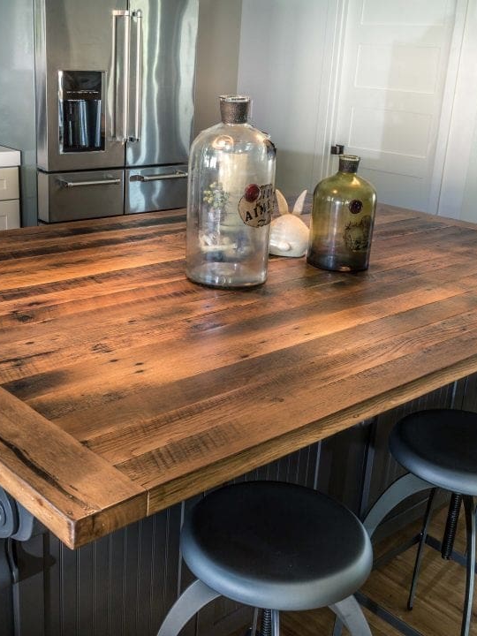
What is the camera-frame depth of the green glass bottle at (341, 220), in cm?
192.8
